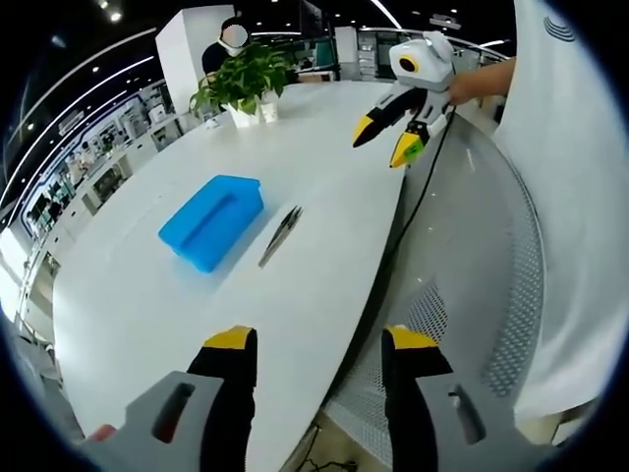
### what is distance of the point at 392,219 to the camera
11.9 in.

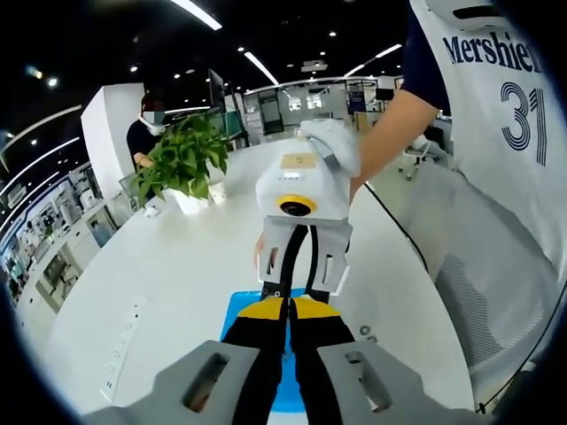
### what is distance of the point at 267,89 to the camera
197.7 in.

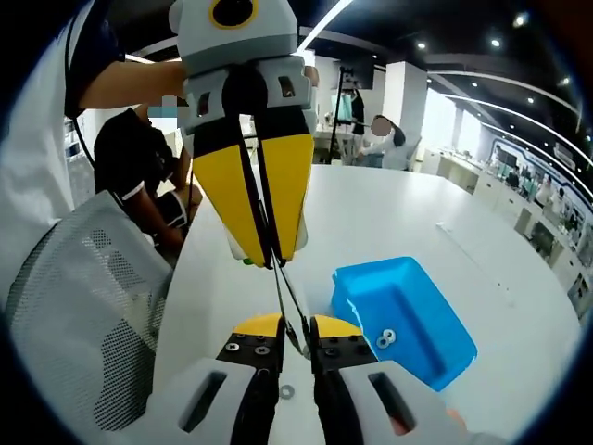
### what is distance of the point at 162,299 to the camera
8.6 in.

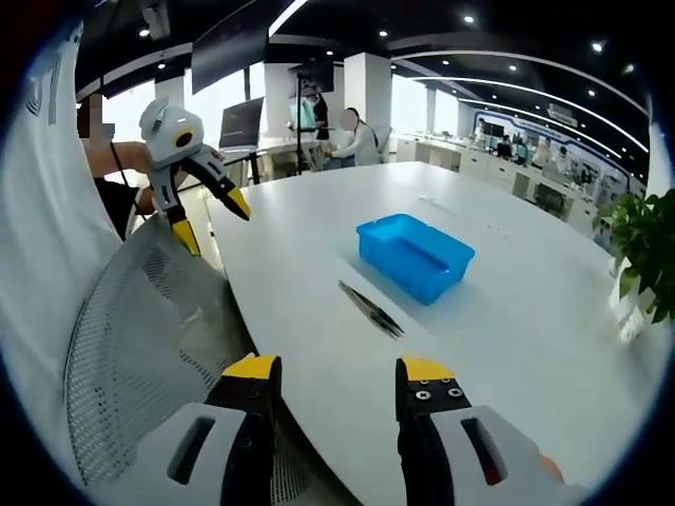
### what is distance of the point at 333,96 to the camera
143.5 in.

